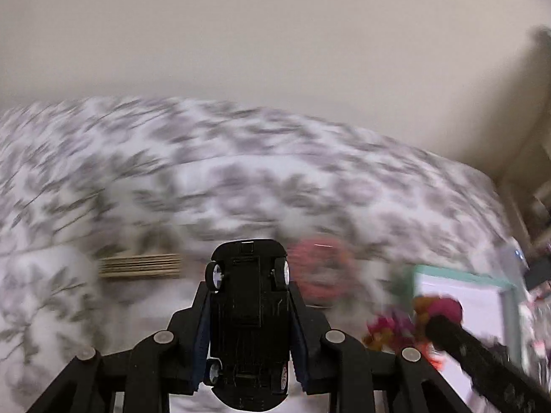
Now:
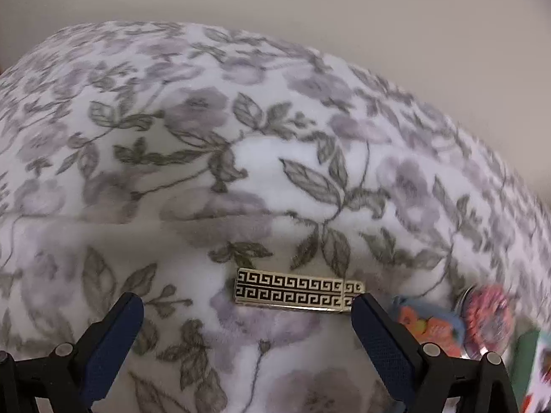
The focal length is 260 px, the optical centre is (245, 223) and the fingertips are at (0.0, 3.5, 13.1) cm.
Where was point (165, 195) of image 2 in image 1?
[70, 228]
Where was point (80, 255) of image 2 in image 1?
[28, 271]
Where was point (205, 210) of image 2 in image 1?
[91, 231]
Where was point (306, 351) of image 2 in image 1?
[151, 303]
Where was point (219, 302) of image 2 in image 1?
[100, 282]
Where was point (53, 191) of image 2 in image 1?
[10, 239]
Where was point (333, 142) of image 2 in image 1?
[170, 169]
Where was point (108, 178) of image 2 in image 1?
[39, 225]
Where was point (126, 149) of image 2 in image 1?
[47, 206]
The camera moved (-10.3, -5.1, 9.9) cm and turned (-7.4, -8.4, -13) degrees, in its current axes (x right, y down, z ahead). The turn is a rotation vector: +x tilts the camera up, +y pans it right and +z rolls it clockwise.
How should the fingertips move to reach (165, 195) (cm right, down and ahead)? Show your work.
Match in image 1: (70, 228)
Lens distortion: too large to triangulate
Depth ≈ 18.1 cm
Right of the camera ≈ -5.8 cm
Down from the camera ≈ -2.0 cm
From the fingertips = (right, down, depth) − fingertips = (-5.8, -2.0, 18.1) − (0.0, 3.5, 13.1) = (-5.8, -5.5, 5.0) cm
If I closed now, would that point be between the fingertips? no
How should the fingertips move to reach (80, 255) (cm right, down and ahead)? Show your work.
Match in image 1: (28, 271)
Lens distortion: too large to triangulate
Depth ≈ 15.4 cm
Right of the camera ≈ -11.6 cm
Down from the camera ≈ 2.3 cm
From the fingertips = (right, down, depth) − fingertips = (-11.6, 2.3, 15.4) − (0.0, 3.5, 13.1) = (-11.6, -1.2, 2.3) cm
If I closed now, would that point be between the fingertips? no
